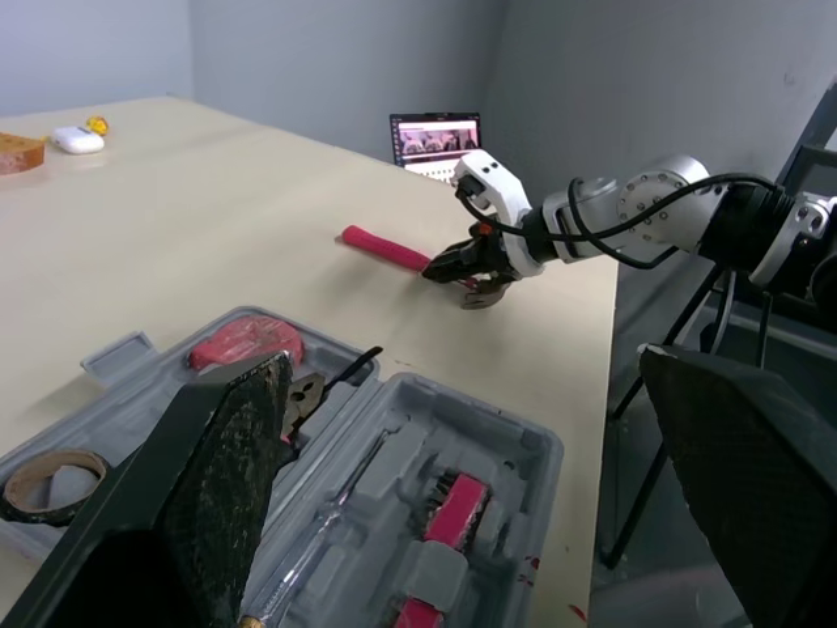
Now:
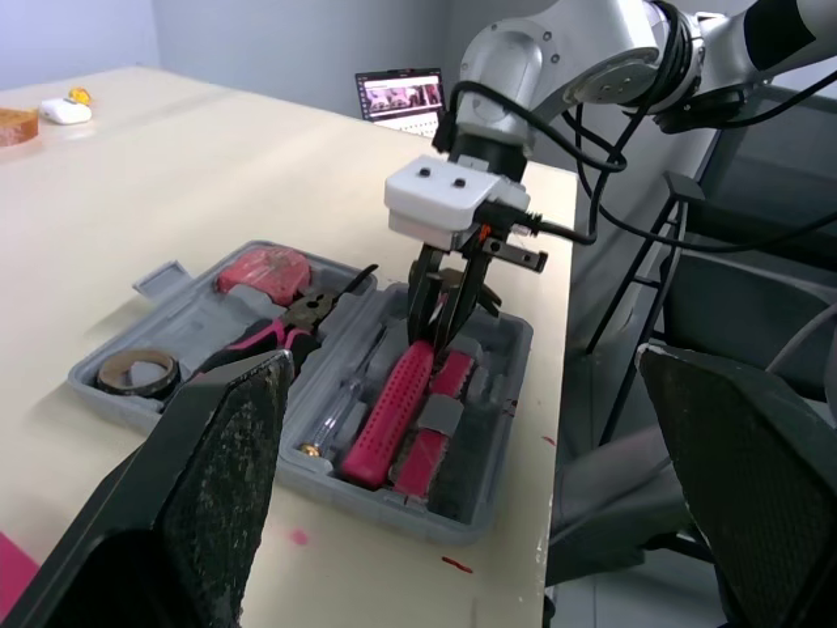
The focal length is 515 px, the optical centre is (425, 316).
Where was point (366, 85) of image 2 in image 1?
[401, 127]
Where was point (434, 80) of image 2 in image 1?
[472, 125]
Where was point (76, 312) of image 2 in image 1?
[14, 387]
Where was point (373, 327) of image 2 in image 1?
[366, 433]
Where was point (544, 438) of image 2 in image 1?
[572, 608]
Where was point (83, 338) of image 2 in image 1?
[10, 425]
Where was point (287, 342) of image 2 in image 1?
hidden
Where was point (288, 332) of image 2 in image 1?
hidden
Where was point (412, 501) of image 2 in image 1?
out of view
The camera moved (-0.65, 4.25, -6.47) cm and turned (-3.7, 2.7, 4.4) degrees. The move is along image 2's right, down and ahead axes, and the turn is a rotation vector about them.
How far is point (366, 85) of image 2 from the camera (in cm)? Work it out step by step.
In image 1: (401, 127)
Lens distortion: small
Corrected for the turn = (401, 127) rotated by (3.7, -2.7, -4.4) degrees = (359, 91)
Shift in x = 359 - 366 = -7 px, too small to triangulate
Estimated depth ≈ 106.1 cm
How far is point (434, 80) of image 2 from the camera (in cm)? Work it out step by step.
In image 1: (472, 125)
Lens distortion: small
Corrected for the turn = (472, 125) rotated by (3.7, -2.7, -4.4) degrees = (432, 85)
Shift in y = 85 - 80 = 5 px, too small to triangulate
Estimated depth ≈ 118.7 cm
